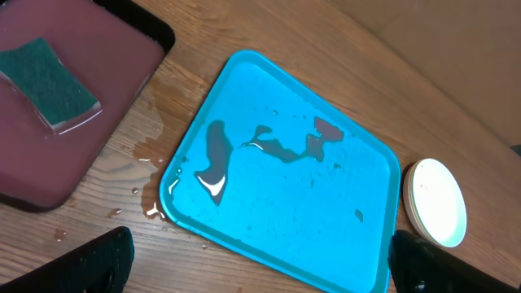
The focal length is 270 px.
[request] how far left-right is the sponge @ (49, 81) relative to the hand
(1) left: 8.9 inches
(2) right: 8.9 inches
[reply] 1
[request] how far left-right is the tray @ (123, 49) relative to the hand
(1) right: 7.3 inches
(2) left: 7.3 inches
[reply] 2
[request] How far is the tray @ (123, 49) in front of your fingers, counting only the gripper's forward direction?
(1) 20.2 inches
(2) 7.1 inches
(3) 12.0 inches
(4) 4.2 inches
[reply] 3
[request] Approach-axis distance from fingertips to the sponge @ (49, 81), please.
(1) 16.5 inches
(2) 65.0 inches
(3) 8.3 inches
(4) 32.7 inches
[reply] 3
